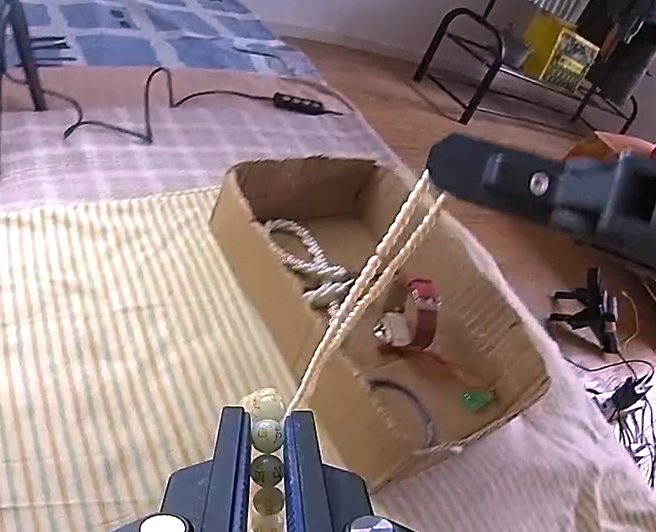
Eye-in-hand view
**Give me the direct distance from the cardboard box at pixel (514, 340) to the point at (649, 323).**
About 53.4 in, straight-line.

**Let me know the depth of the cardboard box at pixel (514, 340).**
Approximately 16.1 in.

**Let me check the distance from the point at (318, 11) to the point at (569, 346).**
58.4 in or so.

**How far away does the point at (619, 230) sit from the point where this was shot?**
Its depth is about 4.0 in.

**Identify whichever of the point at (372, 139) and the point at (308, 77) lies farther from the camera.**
My answer is the point at (308, 77).

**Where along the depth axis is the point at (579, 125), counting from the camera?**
Depth: 111.0 in.

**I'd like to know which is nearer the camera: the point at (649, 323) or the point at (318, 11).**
The point at (649, 323) is closest.

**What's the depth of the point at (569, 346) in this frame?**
I'd estimate 45.2 in.

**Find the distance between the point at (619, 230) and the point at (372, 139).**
Just about 23.3 in.

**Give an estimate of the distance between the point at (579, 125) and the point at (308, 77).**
Close to 101.3 in.

